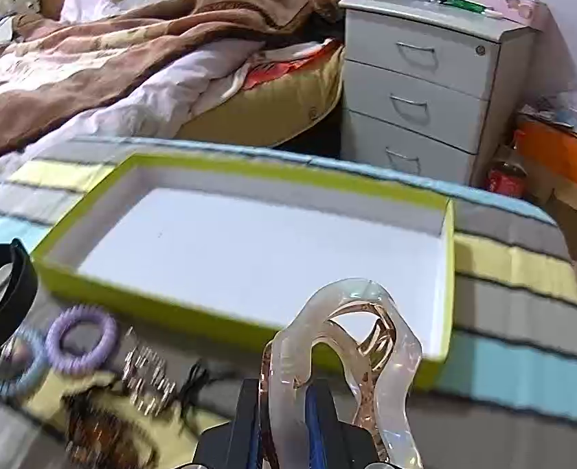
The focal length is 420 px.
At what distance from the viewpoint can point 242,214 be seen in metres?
0.34

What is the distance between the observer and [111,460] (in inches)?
7.06

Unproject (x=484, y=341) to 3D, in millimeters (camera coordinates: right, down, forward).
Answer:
(126, 65, 243)

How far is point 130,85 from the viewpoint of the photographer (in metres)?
0.77

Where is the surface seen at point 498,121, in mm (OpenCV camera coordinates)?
(539, -305, 976)

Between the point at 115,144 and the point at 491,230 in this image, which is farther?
the point at 115,144

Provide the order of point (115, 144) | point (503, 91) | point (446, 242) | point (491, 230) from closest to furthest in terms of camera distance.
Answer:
point (446, 242) < point (491, 230) < point (115, 144) < point (503, 91)

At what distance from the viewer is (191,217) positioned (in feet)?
1.12

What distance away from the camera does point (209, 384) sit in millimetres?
223

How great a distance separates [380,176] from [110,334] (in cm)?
27.1

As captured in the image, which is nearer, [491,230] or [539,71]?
[491,230]

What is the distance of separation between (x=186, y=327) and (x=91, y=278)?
0.07m

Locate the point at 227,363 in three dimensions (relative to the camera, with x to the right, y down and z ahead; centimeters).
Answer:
(-3.6, 7.4, 23.4)

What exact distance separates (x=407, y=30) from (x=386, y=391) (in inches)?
37.20

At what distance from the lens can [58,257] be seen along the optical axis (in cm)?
29.0

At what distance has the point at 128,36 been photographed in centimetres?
110.1

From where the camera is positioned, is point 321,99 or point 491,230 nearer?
point 491,230

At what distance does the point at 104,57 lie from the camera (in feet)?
3.44

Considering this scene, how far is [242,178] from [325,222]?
0.262 ft

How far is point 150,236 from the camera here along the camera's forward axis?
0.32 m

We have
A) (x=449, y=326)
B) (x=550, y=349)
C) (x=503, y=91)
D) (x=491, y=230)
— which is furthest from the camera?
(x=503, y=91)

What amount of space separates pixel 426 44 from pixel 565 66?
54.4 centimetres

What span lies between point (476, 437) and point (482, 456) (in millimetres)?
12
